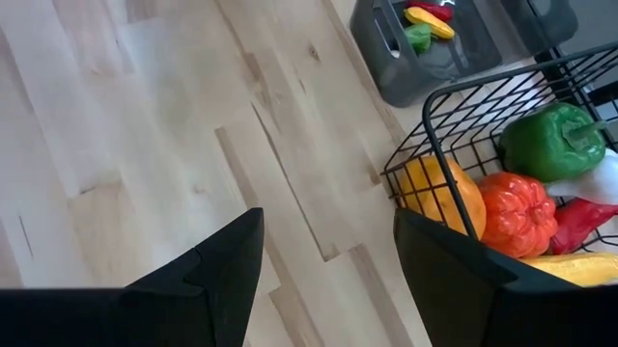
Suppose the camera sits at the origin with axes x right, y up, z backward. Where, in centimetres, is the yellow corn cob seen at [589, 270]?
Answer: (25.7, -9.0, -28.2)
